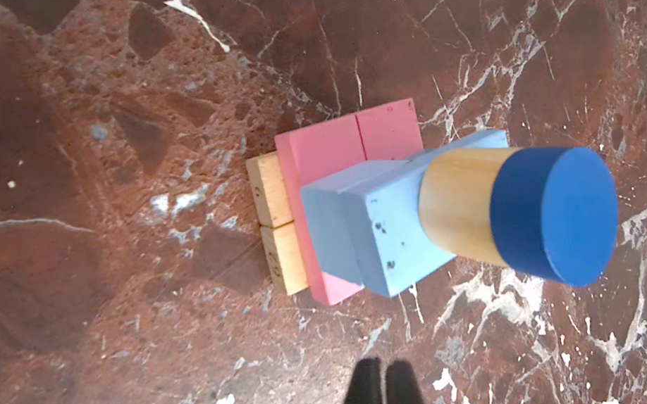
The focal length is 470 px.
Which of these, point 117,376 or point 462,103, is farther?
point 462,103

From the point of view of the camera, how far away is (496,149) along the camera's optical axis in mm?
125

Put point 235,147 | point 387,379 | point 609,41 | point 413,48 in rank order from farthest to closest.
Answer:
point 609,41 → point 413,48 → point 235,147 → point 387,379

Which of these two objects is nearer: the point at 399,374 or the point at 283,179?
the point at 399,374

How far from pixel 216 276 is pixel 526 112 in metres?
0.19

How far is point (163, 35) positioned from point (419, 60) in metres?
0.12

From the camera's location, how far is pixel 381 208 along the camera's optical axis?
13.4 centimetres

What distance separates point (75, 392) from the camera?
0.571 feet

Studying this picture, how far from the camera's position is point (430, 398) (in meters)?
0.24

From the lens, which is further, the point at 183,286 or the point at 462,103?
the point at 462,103

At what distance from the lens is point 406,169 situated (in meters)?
0.14

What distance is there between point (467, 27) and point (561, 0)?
91 mm

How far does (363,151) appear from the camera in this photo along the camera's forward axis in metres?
0.18

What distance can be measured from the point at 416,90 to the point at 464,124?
3.5 centimetres

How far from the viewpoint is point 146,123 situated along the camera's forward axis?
17.6 cm

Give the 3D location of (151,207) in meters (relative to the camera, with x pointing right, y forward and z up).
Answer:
(-0.059, 0.179, 0.000)

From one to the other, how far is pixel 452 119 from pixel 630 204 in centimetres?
18.0

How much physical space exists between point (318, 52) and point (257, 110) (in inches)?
1.47

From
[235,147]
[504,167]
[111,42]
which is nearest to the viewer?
[504,167]

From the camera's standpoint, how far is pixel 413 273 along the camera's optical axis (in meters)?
0.14

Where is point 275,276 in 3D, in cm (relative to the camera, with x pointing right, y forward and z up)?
(-1.7, 19.5, -2.5)

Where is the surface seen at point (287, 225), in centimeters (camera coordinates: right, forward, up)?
(-1.2, 18.6, -0.7)

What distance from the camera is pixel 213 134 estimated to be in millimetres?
186
